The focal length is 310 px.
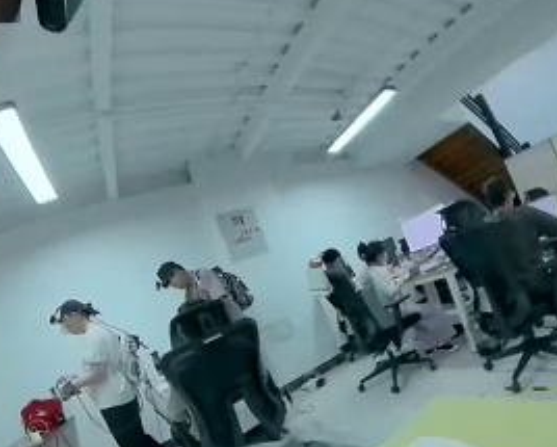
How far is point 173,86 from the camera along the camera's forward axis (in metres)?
2.637

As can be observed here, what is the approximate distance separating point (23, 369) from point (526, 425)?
3.773 metres

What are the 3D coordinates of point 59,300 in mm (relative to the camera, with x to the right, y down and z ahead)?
(-2272, 692, 2846)

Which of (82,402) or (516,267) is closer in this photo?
(516,267)

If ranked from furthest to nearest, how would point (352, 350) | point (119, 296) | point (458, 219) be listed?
point (352, 350), point (119, 296), point (458, 219)

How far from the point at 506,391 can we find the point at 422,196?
426.2cm

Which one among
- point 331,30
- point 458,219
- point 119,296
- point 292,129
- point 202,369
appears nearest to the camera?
point 202,369

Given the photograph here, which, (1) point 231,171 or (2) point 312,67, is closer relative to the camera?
(2) point 312,67

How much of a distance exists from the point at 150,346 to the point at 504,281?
3.148 meters

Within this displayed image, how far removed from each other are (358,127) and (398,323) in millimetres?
2298

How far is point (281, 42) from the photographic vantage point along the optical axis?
8.568ft

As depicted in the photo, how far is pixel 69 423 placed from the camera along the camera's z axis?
7.703 feet

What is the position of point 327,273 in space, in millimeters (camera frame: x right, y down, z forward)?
(419, 420, 2651)

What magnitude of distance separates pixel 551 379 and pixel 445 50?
10.687ft

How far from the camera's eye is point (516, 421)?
0.329m

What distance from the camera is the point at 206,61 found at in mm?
2523

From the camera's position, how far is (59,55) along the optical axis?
1.822 m

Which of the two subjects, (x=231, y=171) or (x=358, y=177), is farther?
(x=358, y=177)

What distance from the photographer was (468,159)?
532.3 cm

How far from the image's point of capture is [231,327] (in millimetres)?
1429

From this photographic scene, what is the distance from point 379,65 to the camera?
132.24 inches

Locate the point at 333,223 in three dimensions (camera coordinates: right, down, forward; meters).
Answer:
(0.755, -0.012, 4.324)

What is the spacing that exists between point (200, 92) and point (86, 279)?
217.5 cm
